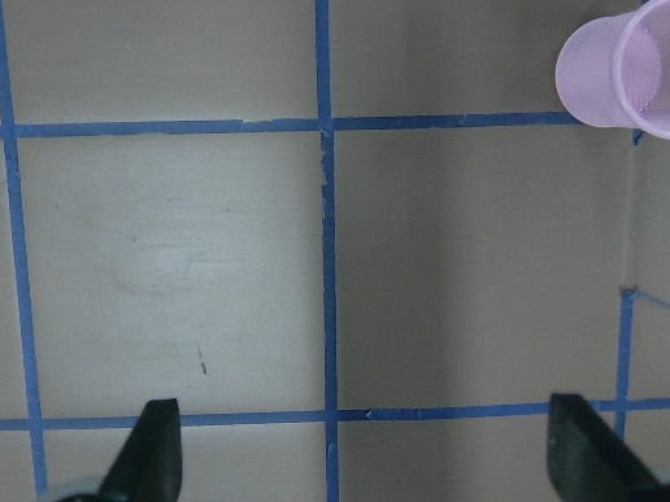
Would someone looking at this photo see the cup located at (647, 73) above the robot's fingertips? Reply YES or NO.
YES
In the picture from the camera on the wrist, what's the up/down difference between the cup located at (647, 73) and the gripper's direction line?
Up: 11.4 cm
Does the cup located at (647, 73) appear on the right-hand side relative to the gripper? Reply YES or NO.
YES
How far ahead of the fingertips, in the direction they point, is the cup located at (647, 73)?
30.5 cm
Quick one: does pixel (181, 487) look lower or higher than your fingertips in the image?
Lower
